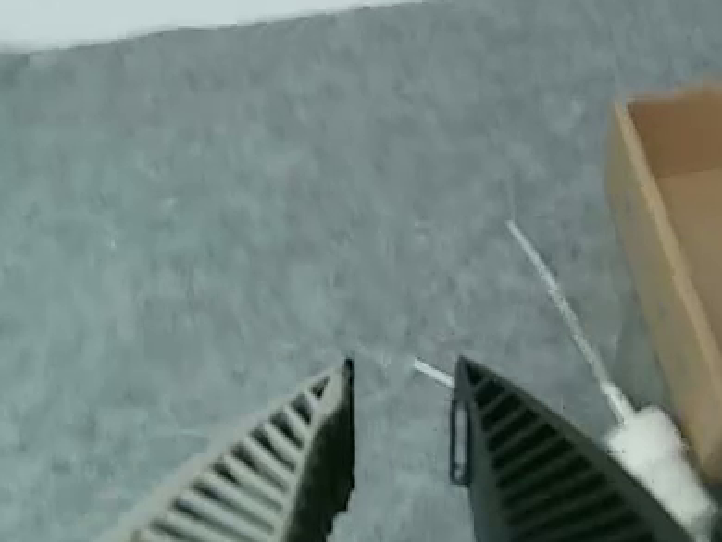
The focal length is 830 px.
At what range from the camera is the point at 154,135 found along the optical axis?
1.495 feet

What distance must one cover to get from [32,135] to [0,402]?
6.24 inches

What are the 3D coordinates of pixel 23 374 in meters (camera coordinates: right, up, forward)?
(-0.147, -0.045, 0.385)

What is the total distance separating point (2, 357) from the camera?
1.284ft

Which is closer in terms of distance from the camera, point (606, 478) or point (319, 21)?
point (606, 478)

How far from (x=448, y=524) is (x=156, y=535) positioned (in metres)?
0.241

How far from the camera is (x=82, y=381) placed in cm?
37.8

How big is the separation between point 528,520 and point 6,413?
0.329 meters

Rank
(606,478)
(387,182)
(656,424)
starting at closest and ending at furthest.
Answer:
1. (606,478)
2. (656,424)
3. (387,182)

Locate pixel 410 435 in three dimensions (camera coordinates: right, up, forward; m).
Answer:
(0.020, -0.067, 0.340)

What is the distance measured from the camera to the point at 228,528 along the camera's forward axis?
94 mm

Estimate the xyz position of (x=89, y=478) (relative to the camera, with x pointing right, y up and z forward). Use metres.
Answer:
(-0.108, -0.083, 0.350)

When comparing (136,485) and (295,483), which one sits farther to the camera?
(136,485)

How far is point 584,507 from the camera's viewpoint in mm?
94

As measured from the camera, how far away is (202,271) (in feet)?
1.318

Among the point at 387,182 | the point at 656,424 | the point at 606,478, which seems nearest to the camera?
the point at 606,478

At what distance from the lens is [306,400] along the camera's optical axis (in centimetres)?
12.0

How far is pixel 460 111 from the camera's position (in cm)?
44.0

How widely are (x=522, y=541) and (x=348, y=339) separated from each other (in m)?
0.279

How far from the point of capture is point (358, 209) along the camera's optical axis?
0.411 meters

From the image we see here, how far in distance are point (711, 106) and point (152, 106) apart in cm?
29.2

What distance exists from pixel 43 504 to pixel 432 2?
33.8cm

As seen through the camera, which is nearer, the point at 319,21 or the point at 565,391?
the point at 565,391
